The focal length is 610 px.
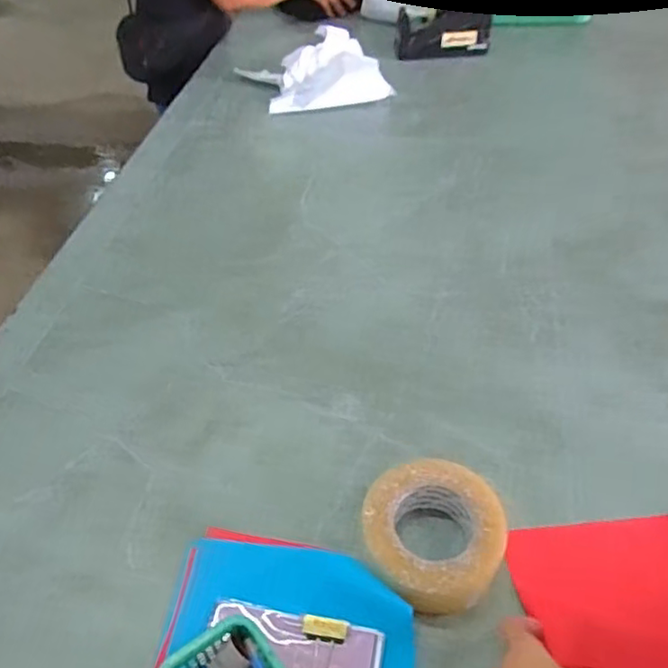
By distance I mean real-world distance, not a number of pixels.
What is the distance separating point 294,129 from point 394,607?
0.975 metres

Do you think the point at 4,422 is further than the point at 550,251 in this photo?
No

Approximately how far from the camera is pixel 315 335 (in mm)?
831

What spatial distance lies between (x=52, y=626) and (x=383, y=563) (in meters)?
0.316

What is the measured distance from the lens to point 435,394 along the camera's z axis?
757 millimetres

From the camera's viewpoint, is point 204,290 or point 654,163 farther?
point 654,163

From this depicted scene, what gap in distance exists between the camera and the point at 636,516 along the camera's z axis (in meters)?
0.627

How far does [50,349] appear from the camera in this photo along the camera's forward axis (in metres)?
0.818

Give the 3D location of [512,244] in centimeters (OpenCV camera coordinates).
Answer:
(27.4, -13.7, 93.5)

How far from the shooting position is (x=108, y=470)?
26.52 inches

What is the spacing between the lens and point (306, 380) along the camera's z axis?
0.768 metres

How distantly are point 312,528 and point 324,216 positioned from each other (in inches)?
21.55

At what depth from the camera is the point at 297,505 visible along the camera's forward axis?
64.7 centimetres

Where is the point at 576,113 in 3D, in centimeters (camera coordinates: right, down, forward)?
(48.7, -44.2, 122.3)

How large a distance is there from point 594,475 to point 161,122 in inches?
41.93

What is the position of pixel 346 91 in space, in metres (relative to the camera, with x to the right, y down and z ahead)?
(0.026, -0.516, 1.296)

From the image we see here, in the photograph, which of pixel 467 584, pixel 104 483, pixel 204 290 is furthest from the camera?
pixel 204 290

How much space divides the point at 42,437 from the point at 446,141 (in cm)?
87.9

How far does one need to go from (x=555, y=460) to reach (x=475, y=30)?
1.152 metres

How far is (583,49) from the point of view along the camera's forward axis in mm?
1490

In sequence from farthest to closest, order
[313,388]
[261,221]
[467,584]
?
[261,221] → [313,388] → [467,584]

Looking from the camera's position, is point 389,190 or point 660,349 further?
point 389,190

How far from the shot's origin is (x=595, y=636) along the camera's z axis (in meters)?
0.536
